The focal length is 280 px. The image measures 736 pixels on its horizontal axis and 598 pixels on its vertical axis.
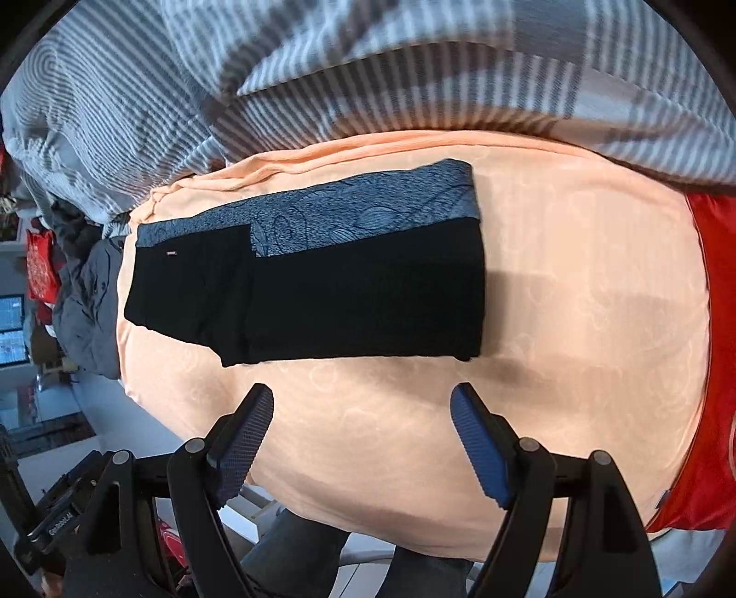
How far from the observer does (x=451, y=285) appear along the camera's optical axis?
0.231 m

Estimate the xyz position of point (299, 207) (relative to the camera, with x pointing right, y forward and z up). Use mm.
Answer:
(-67, 289, 112)

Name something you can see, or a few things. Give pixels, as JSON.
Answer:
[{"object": "red cloth", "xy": [709, 368]}]

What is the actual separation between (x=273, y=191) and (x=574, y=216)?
1.143 ft

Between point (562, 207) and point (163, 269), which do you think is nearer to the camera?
point (562, 207)

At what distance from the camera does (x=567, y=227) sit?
0.645 ft

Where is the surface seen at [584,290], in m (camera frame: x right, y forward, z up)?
(0.195, 0.190, 0.018)

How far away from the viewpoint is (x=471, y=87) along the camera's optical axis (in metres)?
0.169

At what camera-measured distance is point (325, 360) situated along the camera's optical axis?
298 millimetres

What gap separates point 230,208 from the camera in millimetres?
333

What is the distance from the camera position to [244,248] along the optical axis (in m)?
0.322

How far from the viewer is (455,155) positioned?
0.793 feet

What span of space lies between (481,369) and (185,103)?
0.444 metres

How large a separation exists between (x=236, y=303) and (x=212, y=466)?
29.6 centimetres

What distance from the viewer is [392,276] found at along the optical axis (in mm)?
249

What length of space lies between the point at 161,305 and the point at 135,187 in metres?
0.259

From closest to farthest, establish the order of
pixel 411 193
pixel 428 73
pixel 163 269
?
pixel 428 73, pixel 411 193, pixel 163 269

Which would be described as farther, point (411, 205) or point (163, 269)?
point (163, 269)
